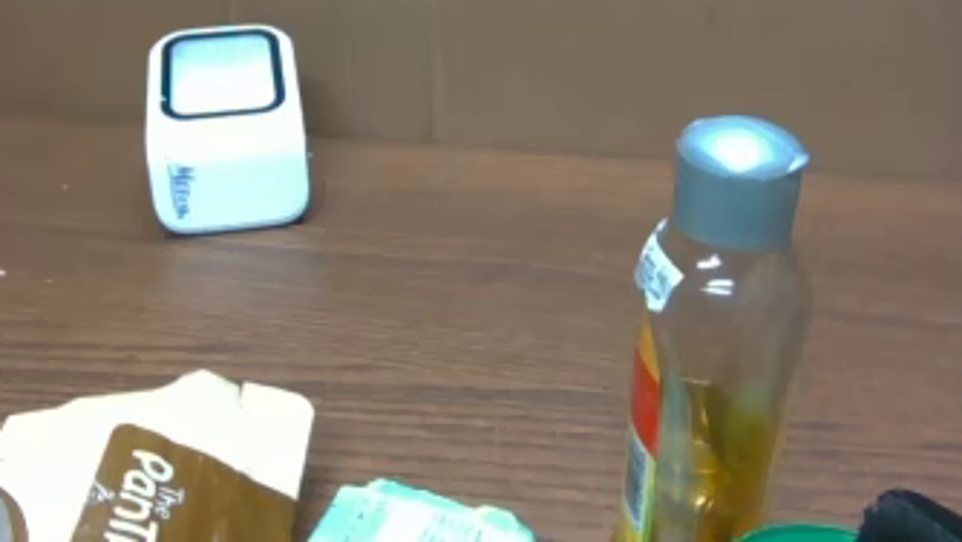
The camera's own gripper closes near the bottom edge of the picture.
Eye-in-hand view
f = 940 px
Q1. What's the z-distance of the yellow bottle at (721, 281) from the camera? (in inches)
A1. 9.3

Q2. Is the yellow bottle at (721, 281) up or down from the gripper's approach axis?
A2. down

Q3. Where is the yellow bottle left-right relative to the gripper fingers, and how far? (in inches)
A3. right by 3.1

